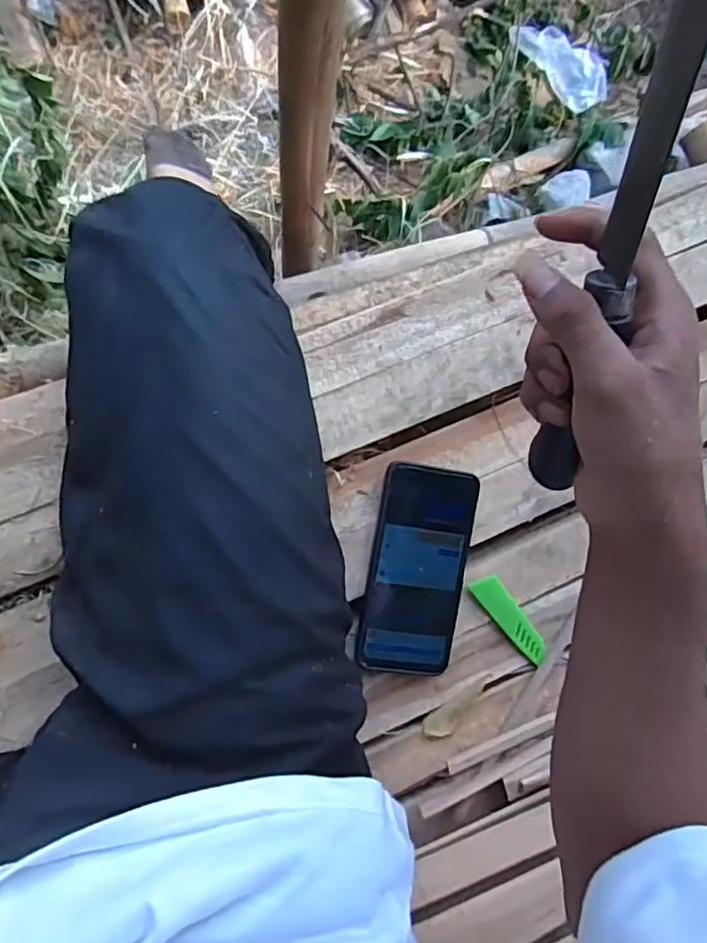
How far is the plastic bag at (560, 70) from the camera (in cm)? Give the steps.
Opposite edges: (516, 26), (585, 112)
Physical size across the view: about 25.1 cm
Apparent size = sqrt((585 - 516)^2 + (112 - 26)^2) = 110 px
Focal length: about 610 px
Distance = focal length * physical size / apparent size = 610 * 25.1 / 110 = 139.2 cm
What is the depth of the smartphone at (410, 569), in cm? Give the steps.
Opposite edges: (435, 467), (397, 673)
Physical size across the view: about 17.3 cm
Apparent size = sqrt((435 - 397)^2 + (673 - 467)^2) = 209 px
Distance = focal length * physical size / apparent size = 610 * 17.3 / 209 = 50.5 cm
